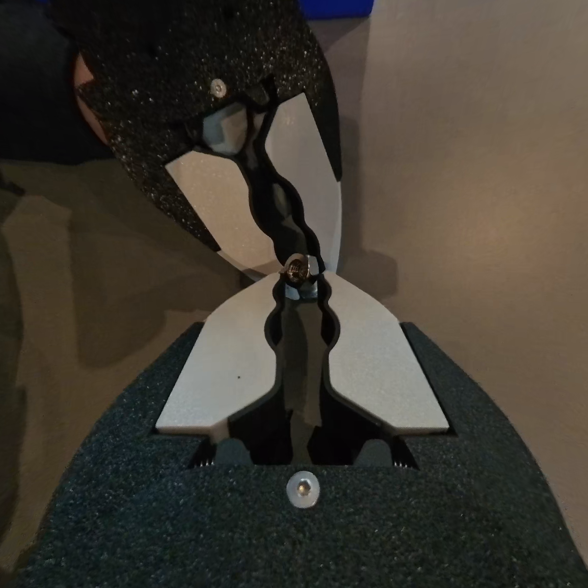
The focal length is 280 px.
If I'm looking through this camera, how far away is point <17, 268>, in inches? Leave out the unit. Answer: 7.9
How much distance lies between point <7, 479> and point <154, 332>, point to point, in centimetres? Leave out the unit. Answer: 12.1
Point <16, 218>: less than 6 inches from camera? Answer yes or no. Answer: no
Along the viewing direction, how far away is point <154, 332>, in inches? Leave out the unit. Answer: 7.1
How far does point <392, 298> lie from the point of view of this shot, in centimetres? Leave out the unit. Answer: 16.6
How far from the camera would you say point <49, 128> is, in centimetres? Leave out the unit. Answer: 17.6
